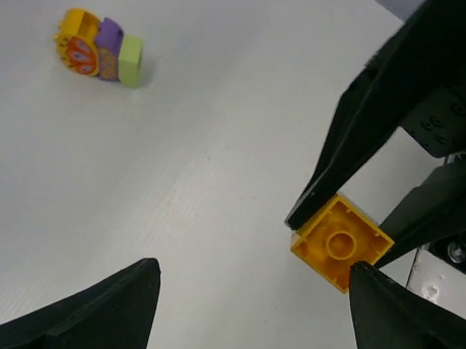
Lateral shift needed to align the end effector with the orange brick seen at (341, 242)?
right 3.8 cm
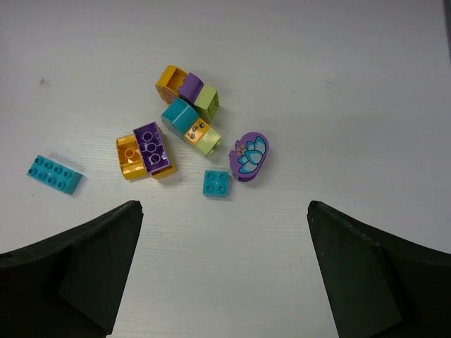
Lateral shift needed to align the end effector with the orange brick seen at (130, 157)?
left 12.5 cm
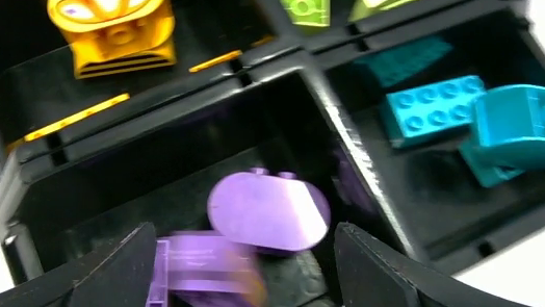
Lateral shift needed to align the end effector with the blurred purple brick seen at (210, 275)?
left 1.6 cm
